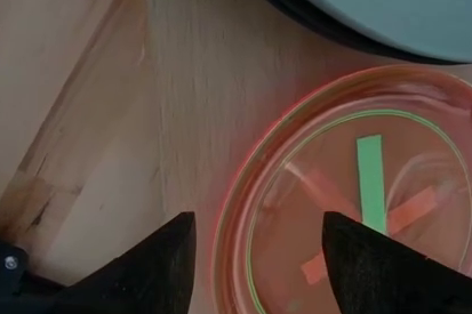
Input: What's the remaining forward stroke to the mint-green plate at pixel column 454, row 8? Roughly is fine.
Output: 0.03 m along the approach axis.
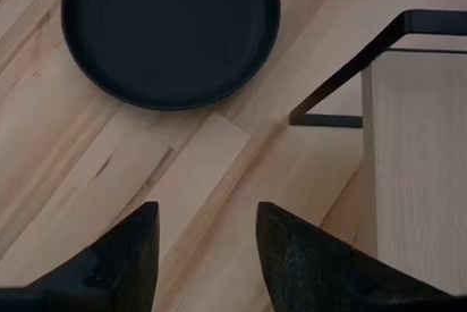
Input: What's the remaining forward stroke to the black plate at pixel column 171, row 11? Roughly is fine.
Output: 0.28 m along the approach axis.
